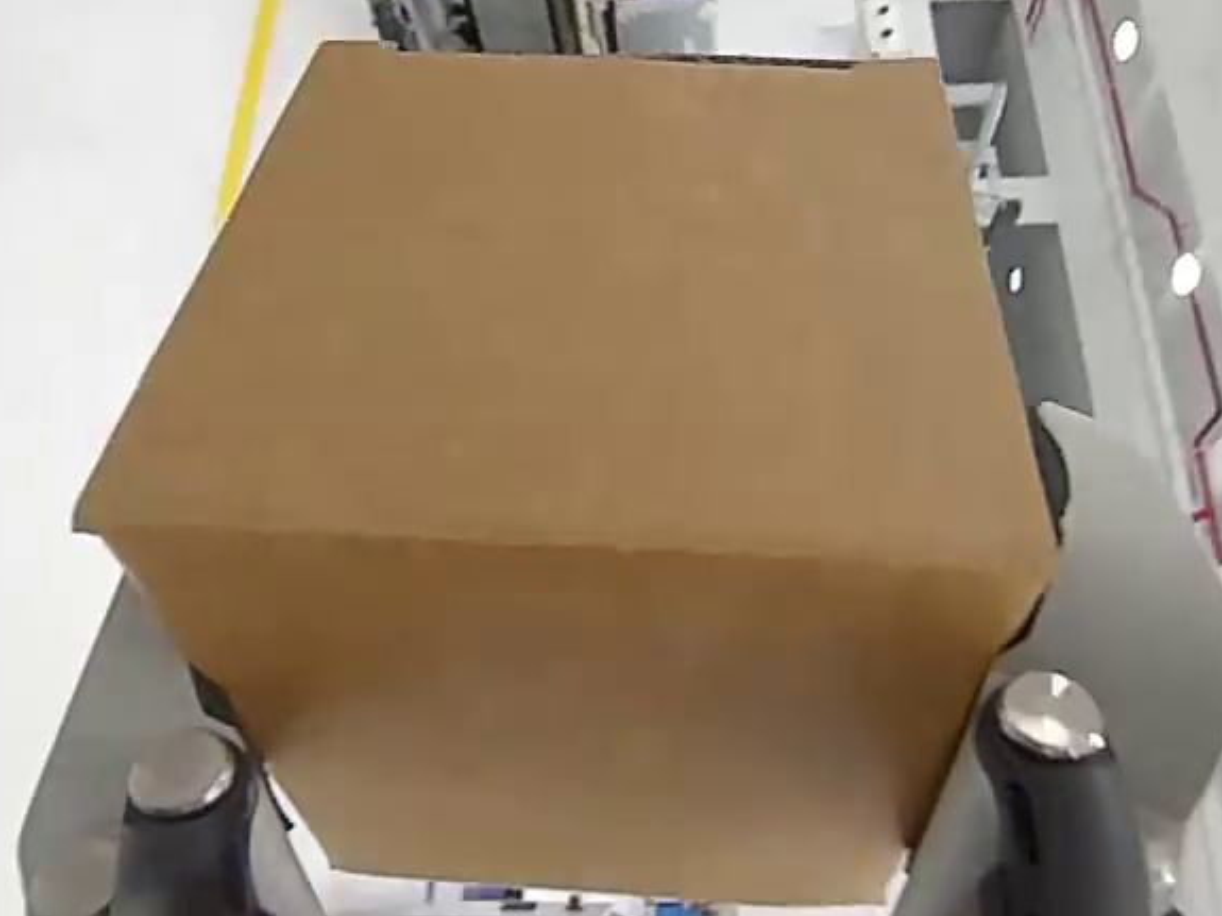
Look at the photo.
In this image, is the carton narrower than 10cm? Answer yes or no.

Yes

